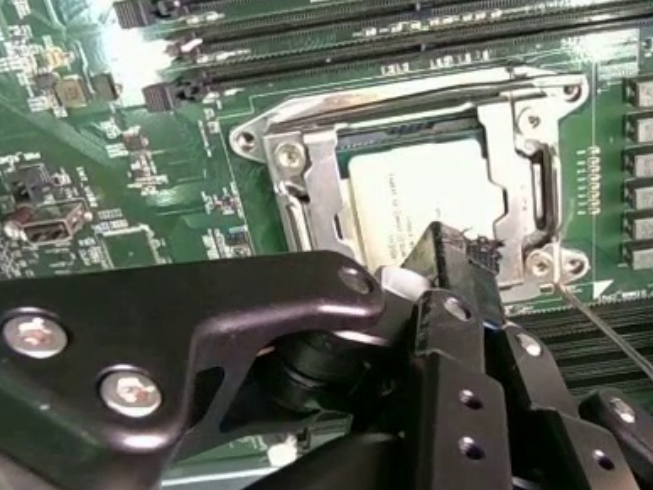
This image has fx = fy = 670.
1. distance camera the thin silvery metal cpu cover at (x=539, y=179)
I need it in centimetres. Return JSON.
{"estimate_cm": 19.3}
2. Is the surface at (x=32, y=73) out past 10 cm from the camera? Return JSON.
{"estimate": true}
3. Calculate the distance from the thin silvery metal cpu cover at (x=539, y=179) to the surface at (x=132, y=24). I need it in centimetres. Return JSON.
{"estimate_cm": 11.6}
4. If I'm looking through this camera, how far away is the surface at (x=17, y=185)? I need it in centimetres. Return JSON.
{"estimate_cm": 20.8}
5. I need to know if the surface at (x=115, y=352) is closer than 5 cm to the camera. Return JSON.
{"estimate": false}
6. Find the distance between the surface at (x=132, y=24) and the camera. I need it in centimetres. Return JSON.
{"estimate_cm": 17.3}
